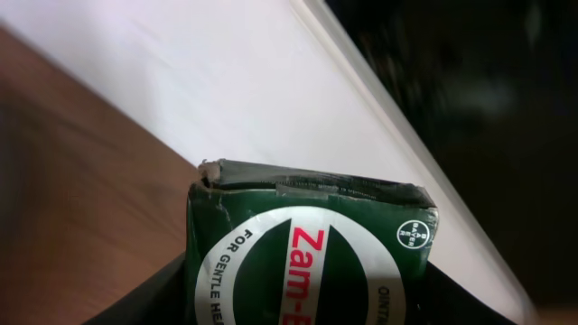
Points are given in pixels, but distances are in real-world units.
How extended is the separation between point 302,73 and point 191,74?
6.71 inches

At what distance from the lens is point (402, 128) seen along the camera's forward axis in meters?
0.496

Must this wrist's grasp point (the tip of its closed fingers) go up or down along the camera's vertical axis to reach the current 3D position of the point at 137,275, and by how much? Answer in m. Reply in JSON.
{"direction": "down", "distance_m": 0.135}

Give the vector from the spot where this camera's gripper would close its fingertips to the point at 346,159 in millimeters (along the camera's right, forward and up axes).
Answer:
(99, 429, 41)

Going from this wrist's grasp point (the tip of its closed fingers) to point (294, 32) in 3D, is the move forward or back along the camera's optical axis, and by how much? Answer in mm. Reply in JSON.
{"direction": "forward", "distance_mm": 293}

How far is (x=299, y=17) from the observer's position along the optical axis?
37.6 centimetres

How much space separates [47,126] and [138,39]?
7.18 inches

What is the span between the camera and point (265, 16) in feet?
1.238

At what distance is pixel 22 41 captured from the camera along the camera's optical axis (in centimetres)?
43.7

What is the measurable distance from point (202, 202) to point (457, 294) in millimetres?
60

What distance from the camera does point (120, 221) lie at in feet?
1.462

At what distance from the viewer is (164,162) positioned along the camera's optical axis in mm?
546

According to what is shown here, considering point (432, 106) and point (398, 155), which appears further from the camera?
point (432, 106)

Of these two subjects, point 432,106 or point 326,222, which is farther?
point 432,106

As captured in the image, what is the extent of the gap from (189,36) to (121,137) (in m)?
0.219

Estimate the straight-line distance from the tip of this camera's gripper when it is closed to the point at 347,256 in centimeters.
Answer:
3.0

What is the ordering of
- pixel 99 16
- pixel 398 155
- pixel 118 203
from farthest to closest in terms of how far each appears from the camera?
pixel 398 155 > pixel 118 203 > pixel 99 16

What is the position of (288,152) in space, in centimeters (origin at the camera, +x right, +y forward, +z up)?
(-0.5, 52.7, 2.0)

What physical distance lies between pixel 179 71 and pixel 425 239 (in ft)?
1.500

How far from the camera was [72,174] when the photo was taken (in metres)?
0.419

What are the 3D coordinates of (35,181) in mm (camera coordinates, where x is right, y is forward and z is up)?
(-338, 383, -24)

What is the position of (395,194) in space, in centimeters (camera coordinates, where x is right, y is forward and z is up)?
(2.6, 7.4, -0.8)

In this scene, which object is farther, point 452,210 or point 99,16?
point 452,210

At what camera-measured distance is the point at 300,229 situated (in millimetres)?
70

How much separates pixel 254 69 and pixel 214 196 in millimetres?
388

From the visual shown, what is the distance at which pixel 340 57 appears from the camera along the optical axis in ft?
1.348

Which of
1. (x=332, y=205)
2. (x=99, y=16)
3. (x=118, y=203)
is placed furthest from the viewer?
(x=118, y=203)
